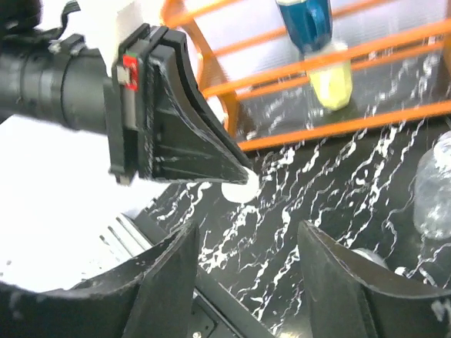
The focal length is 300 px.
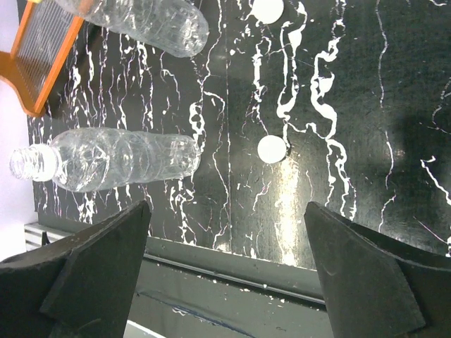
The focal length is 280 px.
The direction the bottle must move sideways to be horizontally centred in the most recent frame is right.
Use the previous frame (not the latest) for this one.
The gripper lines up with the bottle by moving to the right.
